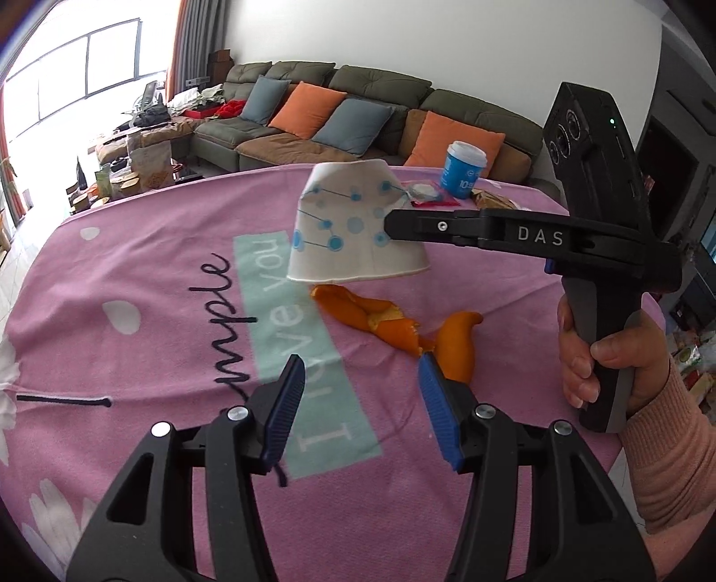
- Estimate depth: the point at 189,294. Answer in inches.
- The camera is 6.4in from the point at 189,294.
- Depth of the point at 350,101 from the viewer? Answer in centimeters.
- It's 133.8cm away.
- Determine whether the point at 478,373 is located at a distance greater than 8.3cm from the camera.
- Yep.
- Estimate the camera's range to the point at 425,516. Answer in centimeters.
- About 9.6cm from the camera.
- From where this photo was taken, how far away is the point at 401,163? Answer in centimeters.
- Approximately 131.9cm.
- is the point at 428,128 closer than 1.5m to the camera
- Yep.
